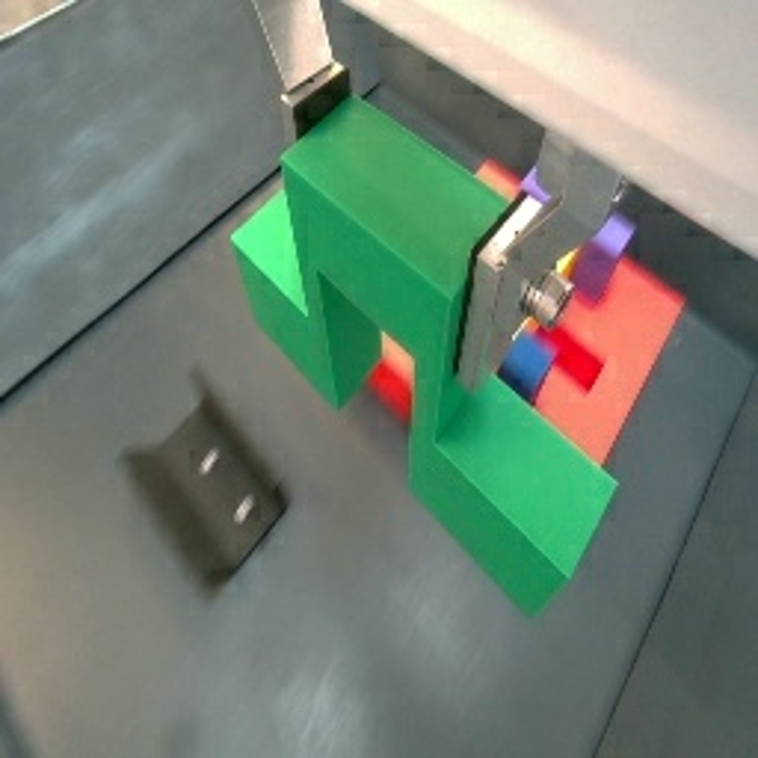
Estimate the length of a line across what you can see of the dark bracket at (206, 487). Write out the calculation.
True size ≈ 12.1 cm
Edges: (168, 435), (253, 552)
Apparent size = √((253 - 168)² + (552 - 435)²) = 145 px
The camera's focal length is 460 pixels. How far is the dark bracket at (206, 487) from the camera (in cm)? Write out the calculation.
Depth = focal length × true size / apparent size = 460 × 12.1 / 145 = 38.4 cm
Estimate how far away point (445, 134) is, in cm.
62.8
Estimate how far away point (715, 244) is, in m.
0.457
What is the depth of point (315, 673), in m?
0.362
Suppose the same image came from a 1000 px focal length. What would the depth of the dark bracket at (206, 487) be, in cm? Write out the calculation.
Depth = focal length × true size / apparent size = 1000 × 12.1 / 145 = 83.4 cm
